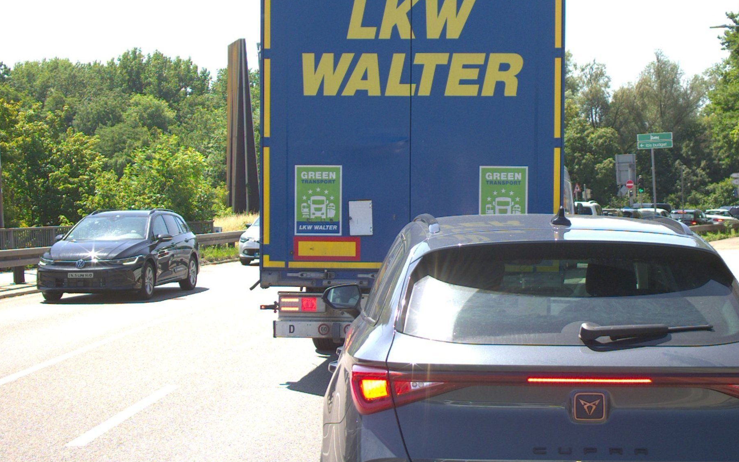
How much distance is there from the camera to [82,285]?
22.4m

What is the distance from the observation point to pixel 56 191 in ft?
154

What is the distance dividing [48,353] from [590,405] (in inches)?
426

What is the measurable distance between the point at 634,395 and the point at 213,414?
20.6ft

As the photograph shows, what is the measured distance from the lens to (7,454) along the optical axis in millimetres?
8451

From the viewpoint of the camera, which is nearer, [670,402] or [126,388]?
[670,402]

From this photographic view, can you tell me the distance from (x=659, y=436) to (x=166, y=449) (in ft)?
16.3

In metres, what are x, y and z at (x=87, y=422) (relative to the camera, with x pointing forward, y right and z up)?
(9.67, -1.96, -1.32)

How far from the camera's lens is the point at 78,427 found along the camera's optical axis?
31.0ft

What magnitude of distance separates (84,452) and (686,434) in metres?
5.13

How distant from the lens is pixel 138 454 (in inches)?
333

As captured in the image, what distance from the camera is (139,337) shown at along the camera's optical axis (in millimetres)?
16167

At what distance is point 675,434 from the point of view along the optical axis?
4.27 metres

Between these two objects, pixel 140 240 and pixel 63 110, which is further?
pixel 63 110

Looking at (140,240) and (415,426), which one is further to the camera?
(140,240)

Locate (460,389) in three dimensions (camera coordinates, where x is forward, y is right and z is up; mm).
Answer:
(4254, 277, -479)

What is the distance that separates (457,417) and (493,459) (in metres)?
0.17

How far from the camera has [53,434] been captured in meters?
9.22

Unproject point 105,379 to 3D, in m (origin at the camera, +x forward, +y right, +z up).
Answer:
(12.13, -2.30, -1.29)

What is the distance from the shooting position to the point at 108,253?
881 inches

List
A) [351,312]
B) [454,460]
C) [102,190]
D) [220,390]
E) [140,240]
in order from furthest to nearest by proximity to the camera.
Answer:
1. [102,190]
2. [140,240]
3. [220,390]
4. [351,312]
5. [454,460]

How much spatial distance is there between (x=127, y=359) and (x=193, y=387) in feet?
7.75

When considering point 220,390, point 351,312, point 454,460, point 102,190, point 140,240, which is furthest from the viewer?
point 102,190
